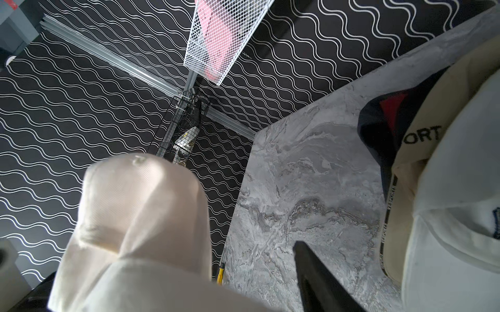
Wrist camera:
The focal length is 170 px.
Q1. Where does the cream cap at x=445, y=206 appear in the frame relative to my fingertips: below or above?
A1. above

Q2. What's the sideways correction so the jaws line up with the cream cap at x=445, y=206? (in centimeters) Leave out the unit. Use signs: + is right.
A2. +15.7

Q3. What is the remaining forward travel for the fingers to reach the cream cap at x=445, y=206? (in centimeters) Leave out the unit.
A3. 4.3

